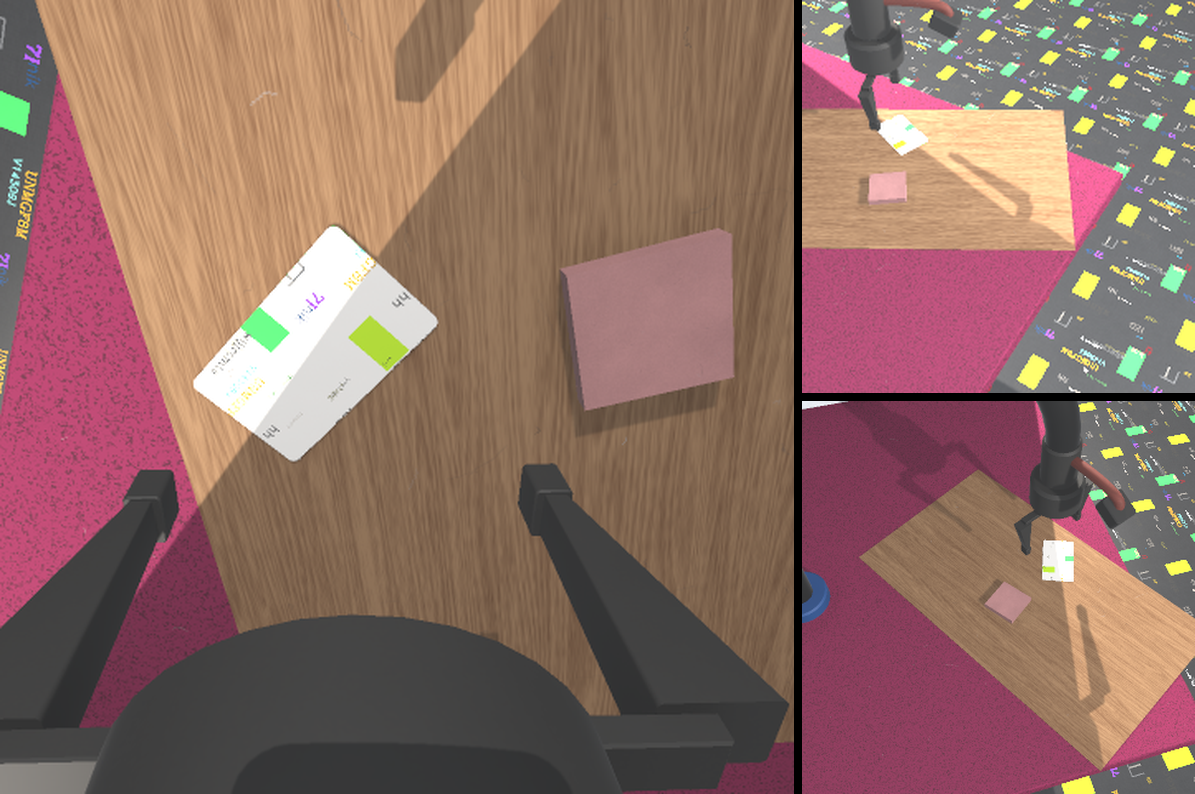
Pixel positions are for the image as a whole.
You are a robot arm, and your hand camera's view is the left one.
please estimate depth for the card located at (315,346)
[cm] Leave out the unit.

24

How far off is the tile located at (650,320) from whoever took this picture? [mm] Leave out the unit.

229

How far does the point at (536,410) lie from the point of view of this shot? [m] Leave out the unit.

0.25

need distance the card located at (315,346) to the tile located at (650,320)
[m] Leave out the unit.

0.12

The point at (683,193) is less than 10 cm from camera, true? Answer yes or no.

no

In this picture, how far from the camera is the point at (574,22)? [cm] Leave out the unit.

19

